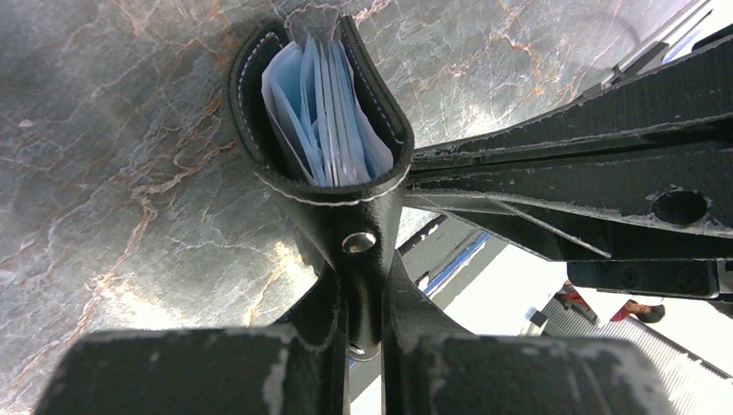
Tell me the distance from the viewpoint to pixel x=171, y=18.
A: 0.086 meters B: 0.045 meters

A

Tell me the distance from the viewpoint to pixel x=373, y=172.
A: 0.038 meters B: 0.019 meters C: 0.009 meters D: 0.077 meters

D

Tell me the distance from the viewpoint to pixel x=404, y=319.
A: 0.149 meters B: 0.276 meters C: 0.080 meters

C

Tell me the distance from the viewpoint to pixel x=458, y=357.
A: 0.070 meters B: 0.033 meters

B

